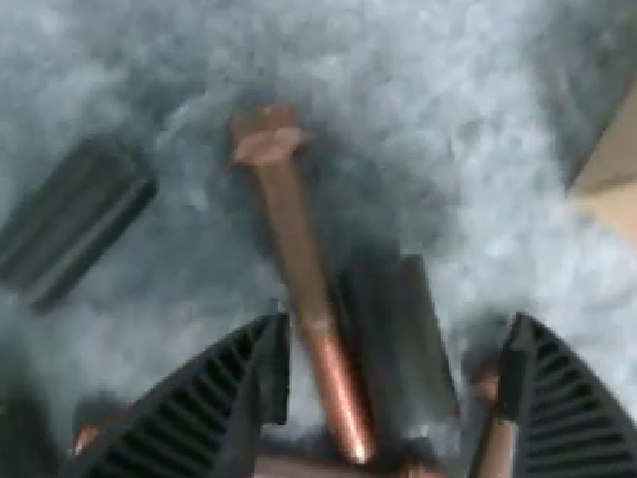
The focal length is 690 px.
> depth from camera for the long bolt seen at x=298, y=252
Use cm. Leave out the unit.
14.7
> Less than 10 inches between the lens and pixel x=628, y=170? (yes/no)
yes
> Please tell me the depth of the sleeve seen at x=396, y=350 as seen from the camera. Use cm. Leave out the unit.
14.2
